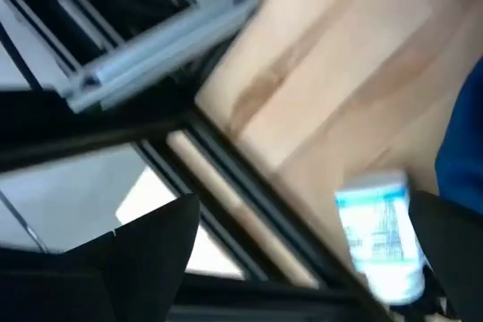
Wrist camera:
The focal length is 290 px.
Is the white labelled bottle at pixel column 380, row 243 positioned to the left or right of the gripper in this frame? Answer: right
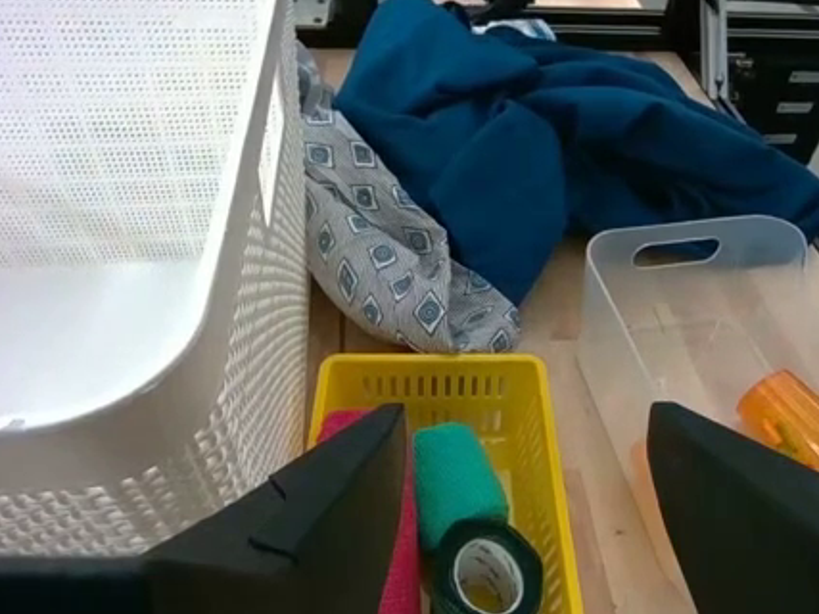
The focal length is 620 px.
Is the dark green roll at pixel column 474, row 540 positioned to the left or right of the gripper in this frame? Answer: left
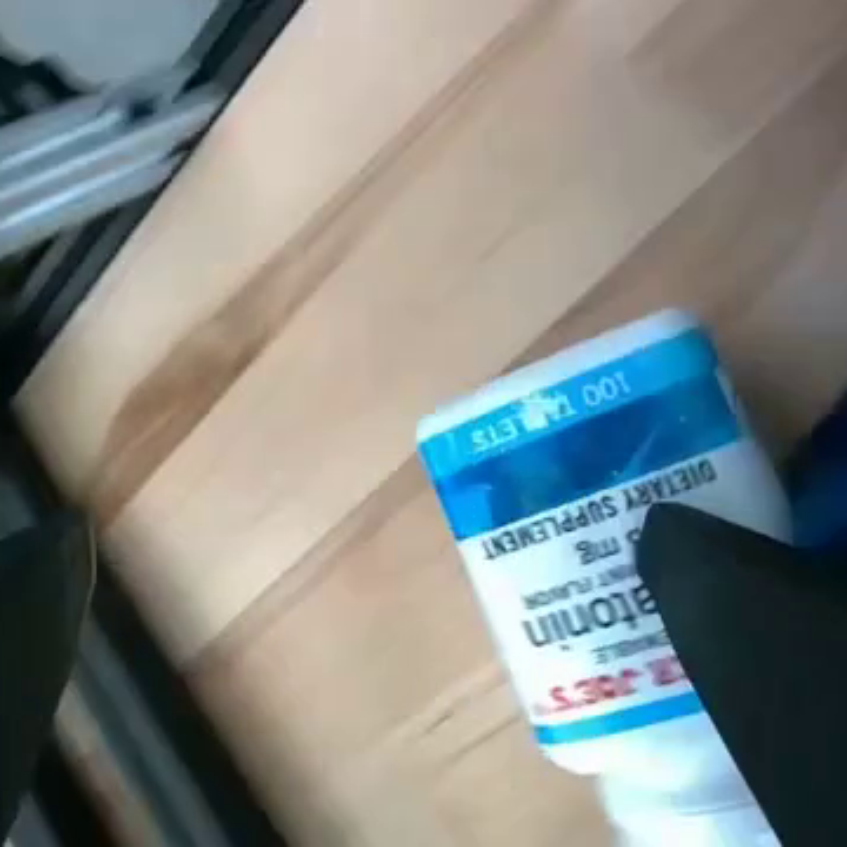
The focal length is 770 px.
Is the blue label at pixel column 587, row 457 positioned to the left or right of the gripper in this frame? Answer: right
